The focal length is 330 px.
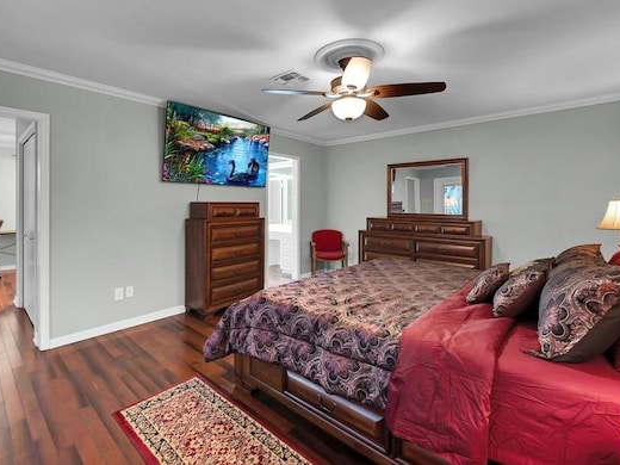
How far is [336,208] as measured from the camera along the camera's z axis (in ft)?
19.6

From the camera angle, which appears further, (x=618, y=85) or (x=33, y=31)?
(x=618, y=85)

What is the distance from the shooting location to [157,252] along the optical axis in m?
3.69

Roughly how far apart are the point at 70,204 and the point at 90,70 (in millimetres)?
1212

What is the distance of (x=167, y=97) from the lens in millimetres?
3476

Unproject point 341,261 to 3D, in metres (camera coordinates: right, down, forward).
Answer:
(0.54, 0.52, 5.91)

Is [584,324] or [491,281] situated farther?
[491,281]

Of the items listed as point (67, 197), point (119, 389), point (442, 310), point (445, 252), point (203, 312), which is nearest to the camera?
point (442, 310)

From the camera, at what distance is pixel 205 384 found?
238cm

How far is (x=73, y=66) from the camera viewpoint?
2672 mm

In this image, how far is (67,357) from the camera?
2.71 metres

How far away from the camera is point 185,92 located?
3.35 metres

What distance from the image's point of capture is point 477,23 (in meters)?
2.21

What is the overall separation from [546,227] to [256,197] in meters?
3.67

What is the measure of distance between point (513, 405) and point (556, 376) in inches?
7.4

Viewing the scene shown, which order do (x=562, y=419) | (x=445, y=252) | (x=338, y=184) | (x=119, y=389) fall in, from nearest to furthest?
(x=562, y=419)
(x=119, y=389)
(x=445, y=252)
(x=338, y=184)

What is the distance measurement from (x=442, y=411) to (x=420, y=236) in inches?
136

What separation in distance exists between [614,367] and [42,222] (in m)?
3.88

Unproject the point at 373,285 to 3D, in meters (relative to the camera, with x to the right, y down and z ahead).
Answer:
(0.48, 0.40, 2.57)

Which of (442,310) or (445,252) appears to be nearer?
(442,310)

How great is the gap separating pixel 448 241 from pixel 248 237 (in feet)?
8.47

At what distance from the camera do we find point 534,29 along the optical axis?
90.9 inches

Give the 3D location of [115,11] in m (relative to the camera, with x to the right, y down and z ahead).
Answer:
(-1.19, -1.35, 1.94)
